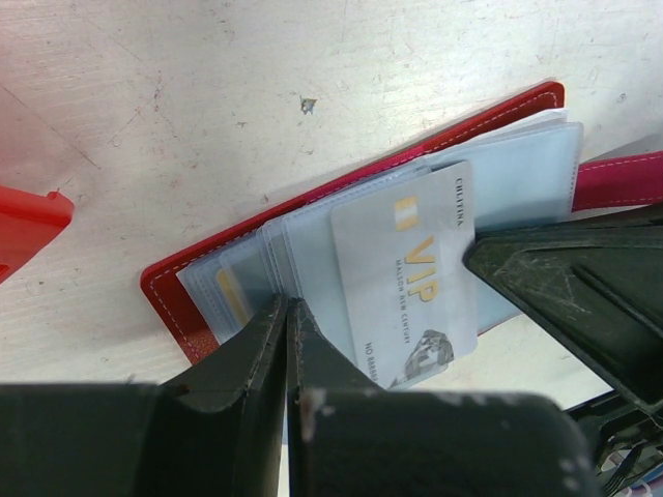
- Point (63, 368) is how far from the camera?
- about 140 mm
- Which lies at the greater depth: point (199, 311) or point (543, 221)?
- point (543, 221)
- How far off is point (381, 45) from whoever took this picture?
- about 132 mm
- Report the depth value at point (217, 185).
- about 132 mm
